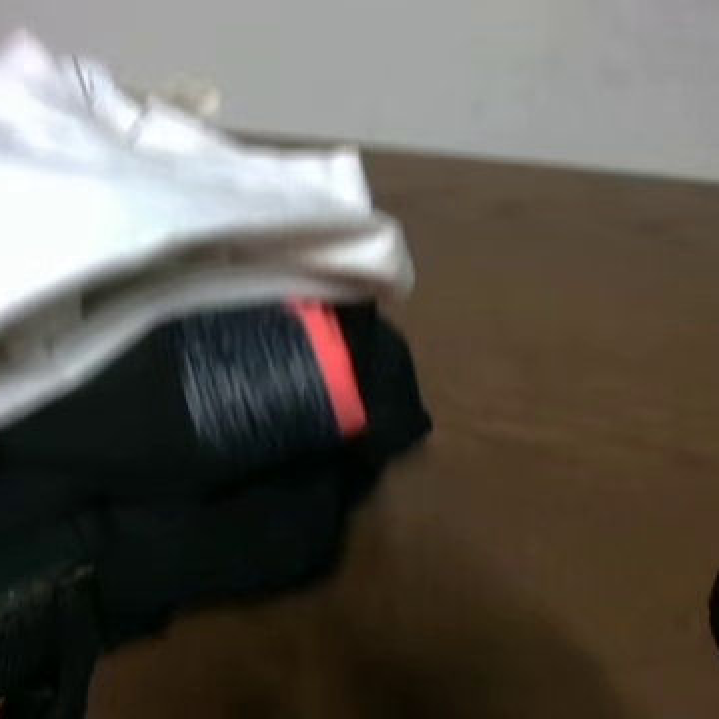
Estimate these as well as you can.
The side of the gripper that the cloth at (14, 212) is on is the left.
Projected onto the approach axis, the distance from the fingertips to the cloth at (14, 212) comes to 0.088 m.
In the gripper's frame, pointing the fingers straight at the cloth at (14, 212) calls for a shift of 0.098 m to the left and 0.035 m up.
